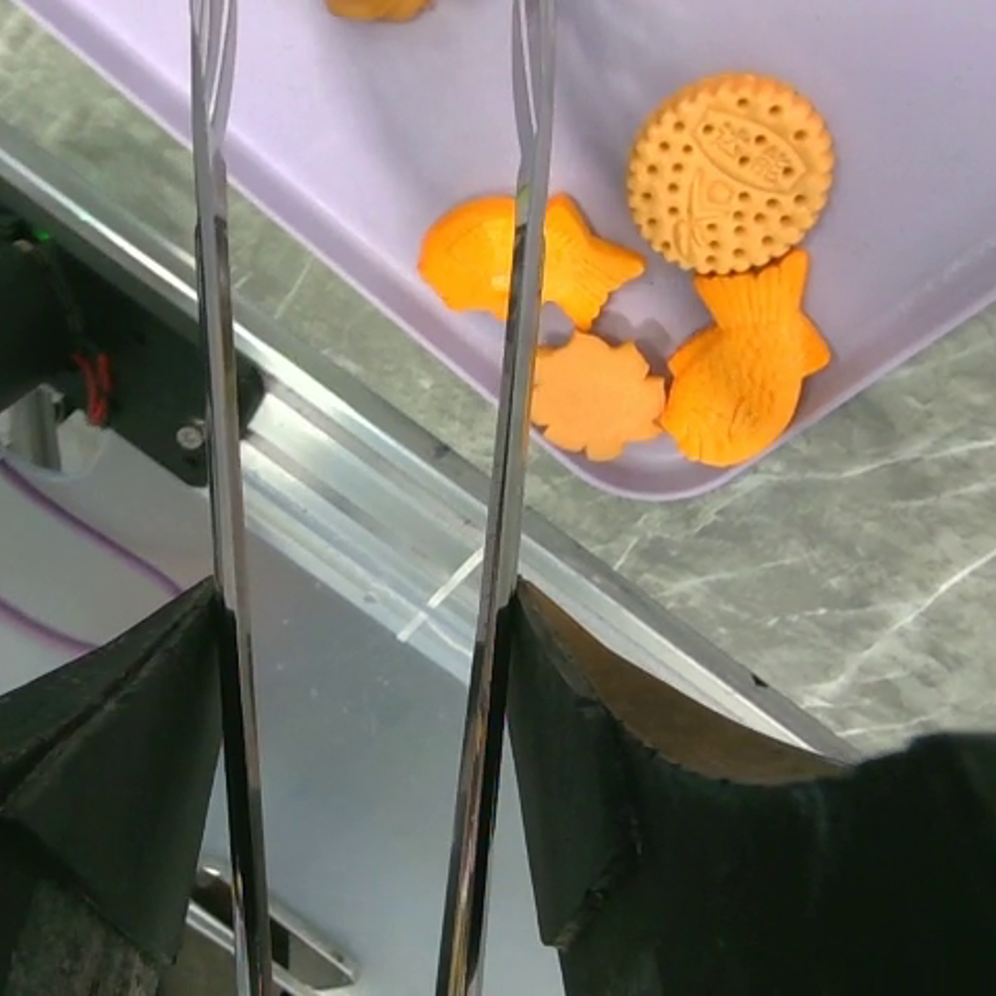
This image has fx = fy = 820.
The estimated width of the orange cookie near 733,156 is 0.046 m.
